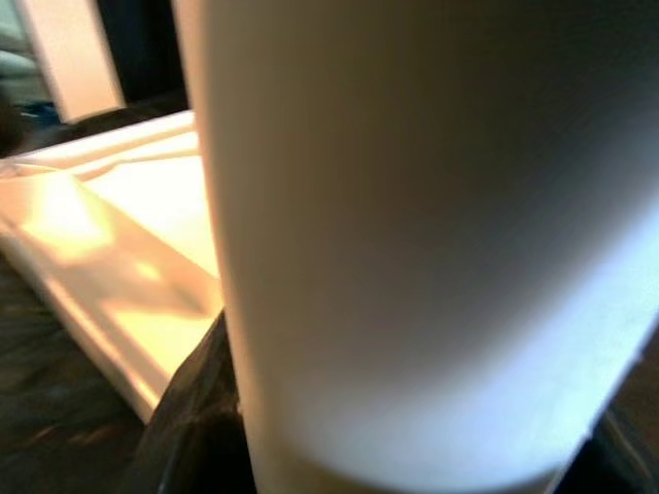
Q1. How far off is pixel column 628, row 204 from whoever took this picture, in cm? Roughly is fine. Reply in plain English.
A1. Pixel column 628, row 204 sits 4 cm from the camera.

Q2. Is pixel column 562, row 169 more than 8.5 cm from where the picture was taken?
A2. No

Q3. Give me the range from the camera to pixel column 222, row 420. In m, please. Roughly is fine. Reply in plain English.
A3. In camera coordinates, pixel column 222, row 420 has a depth of 0.06 m.

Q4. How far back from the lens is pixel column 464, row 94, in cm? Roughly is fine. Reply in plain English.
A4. The z-distance from the camera to pixel column 464, row 94 is 4 cm.

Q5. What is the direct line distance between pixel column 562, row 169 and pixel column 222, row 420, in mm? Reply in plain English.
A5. The actual distance between pixel column 562, row 169 and pixel column 222, row 420 is close to 53 mm.

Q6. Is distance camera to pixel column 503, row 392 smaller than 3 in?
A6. Yes

